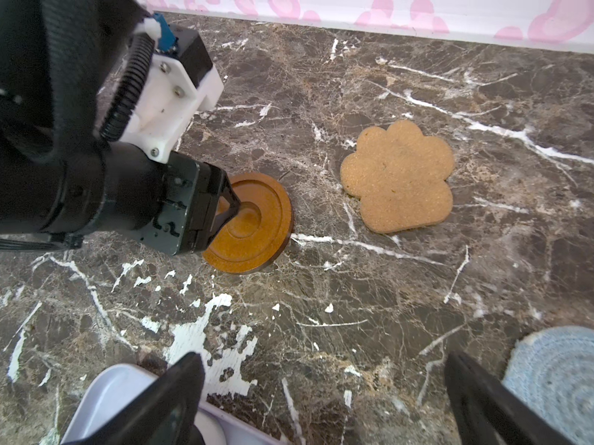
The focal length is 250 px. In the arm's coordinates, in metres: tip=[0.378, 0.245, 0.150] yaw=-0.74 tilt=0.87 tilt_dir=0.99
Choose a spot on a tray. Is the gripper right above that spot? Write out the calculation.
Tray: at (115, 393)
Where the gripper would land: (347, 346)
Gap right in the image ~ -0.223 m
Gap up in the image ~ -0.039 m
Image right, in the arm's axes = (cos(yaw), sin(yaw)) = (cos(-0.74), sin(-0.74)) = (0.738, -0.674)
Image up, in the arm's axes = (-sin(yaw), cos(yaw)) = (0.674, 0.738)
Move = gap right * image right + gap up * image up = -0.223 * (0.738, -0.674) + (-0.039) * (0.674, 0.738) = (-0.191, 0.122) m
Target = tip + move = (0.378, 0.245) + (-0.191, 0.122) = (0.187, 0.367) m
Length of the move = sqrt((-0.191)**2 + 0.122**2) = 0.227 m
Lined up (within 0.02 m)? 0.227 >= 0.02, so no
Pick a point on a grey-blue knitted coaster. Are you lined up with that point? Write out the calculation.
Grey-blue knitted coaster: at (593, 393)
Where the gripper would land: (347, 346)
Gap right in the image ~ 0.176 m
Gap up in the image ~ -0.028 m
Image right, in the arm's axes = (cos(yaw), sin(yaw)) = (cos(-0.74), sin(-0.74)) = (0.738, -0.674)
Image up, in the arm's axes = (-sin(yaw), cos(yaw)) = (0.674, 0.738)
Move = gap right * image right + gap up * image up = 0.176 * (0.738, -0.674) + (-0.028) * (0.674, 0.738) = (0.111, -0.139) m
Target = tip + move = (0.378, 0.245) + (0.111, -0.139) = (0.489, 0.106) m
Length of the move = sqrt(0.111**2 + (-0.139)**2) = 0.178 m
Lined up (within 0.02 m)? 0.178 >= 0.02, so no
